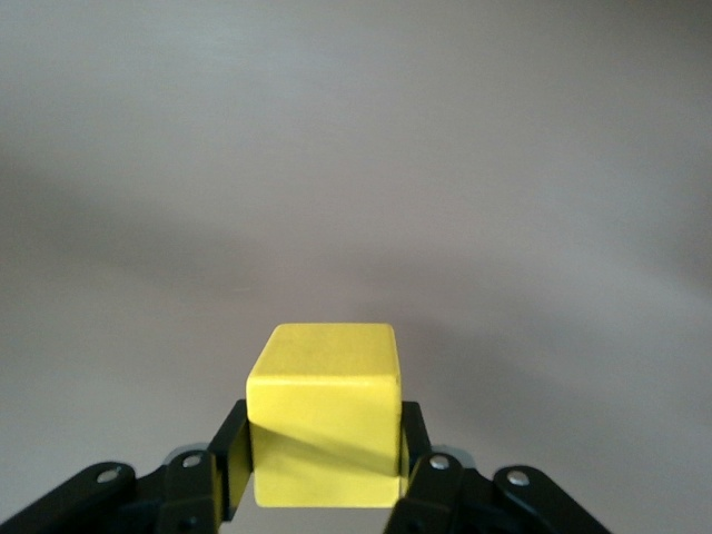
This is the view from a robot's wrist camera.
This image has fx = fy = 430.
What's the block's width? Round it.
2 in
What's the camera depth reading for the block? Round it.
5 in
